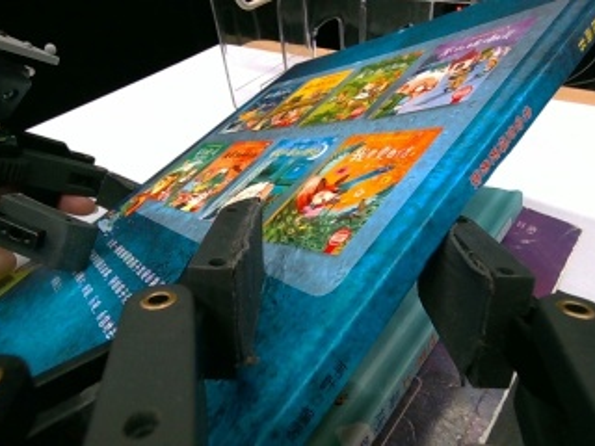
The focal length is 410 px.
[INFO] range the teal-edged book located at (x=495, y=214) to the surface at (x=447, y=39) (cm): 8.2
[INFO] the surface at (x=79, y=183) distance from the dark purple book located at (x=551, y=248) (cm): 26.6
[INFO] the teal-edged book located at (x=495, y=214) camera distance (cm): 17.7
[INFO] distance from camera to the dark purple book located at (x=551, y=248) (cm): 18.8
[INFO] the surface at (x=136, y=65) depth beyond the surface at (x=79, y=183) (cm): 90.2
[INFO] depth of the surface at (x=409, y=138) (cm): 11.9
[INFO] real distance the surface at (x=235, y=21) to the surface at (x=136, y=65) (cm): 90.7
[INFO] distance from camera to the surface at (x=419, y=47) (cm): 19.3
